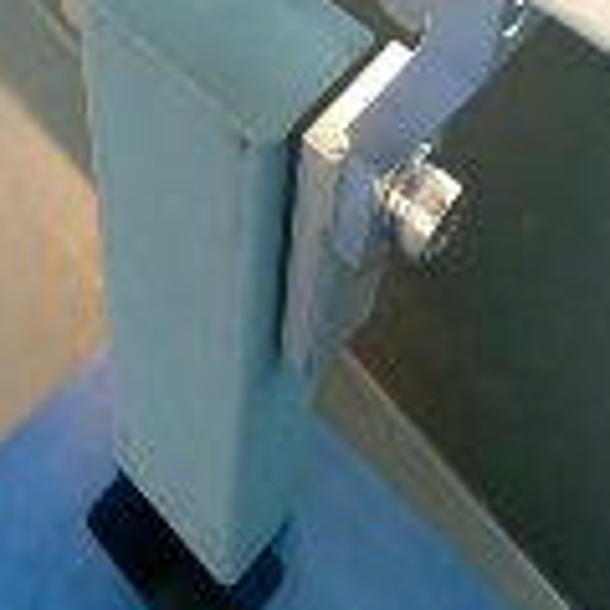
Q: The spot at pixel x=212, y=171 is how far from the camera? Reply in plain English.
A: Estimated at 11.5 cm.
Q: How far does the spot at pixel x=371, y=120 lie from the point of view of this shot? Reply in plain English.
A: Estimated at 10.8 cm.
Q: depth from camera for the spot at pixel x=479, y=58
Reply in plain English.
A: 10.5 cm or so.
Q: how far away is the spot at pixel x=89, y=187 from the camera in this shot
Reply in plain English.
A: The spot at pixel x=89, y=187 sits about 30.8 cm away.
